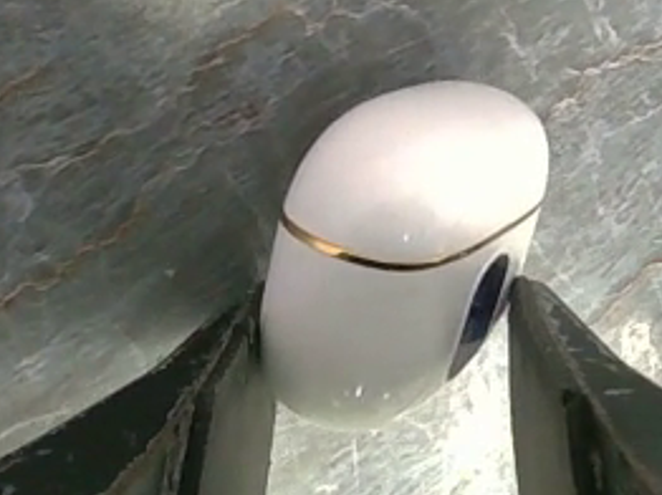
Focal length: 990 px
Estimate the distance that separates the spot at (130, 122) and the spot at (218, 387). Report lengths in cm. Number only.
4.1

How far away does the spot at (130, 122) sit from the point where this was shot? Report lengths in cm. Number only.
13.1

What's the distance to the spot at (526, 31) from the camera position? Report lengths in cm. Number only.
15.6

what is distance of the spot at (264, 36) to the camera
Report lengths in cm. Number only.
13.4

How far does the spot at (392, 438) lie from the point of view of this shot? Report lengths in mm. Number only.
181

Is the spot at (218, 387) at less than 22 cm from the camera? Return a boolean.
True

